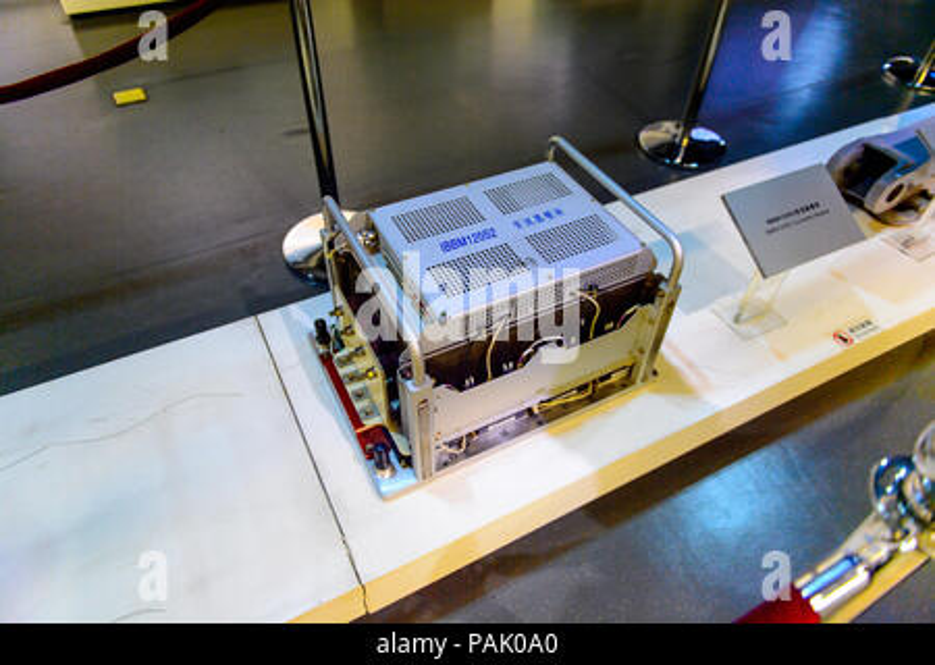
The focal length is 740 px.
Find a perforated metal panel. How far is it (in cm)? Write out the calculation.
Position in the image: (503, 242)
Edges: (381, 250), (630, 233)
Size in pixels = √((630 - 381)² + (250 - 233)²) = 250 px
Actual size ≈ 48.1 cm
Depth = focal length × actual size / size in pixels = 740 × 48.1 / 250 = 142.4 cm
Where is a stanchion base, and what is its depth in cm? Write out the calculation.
Position in the image: (672, 148)
Edges: (636, 138), (724, 152)
Size in pixels = √((724 - 636)² + (152 - 138)²) = 89 px
Actual size ≈ 32.9 cm
Depth = focal length × actual size / size in pixels = 740 × 32.9 / 89 = 273.6 cm
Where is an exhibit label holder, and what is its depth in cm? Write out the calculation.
Position in the image: (784, 240)
Edges: (734, 331), (823, 167)
Size in pixels = √((823 - 734)² + (331 - 167)²) = 187 px
Actual size ≈ 41.7 cm
Depth = focal length × actual size / size in pixels = 740 × 41.7 / 187 = 165.0 cm
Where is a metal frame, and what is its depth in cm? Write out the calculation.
Position in the image: (489, 393)
Edges: (335, 298), (676, 294)
Size in pixels = √((676 - 335)² + (298 - 294)²) = 341 px
Actual size ≈ 66.9 cm
Depth = focal length × actual size / size in pixels = 740 × 66.9 / 341 = 145.2 cm
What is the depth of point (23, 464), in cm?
153.8
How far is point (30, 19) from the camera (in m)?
3.569
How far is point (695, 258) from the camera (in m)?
2.043
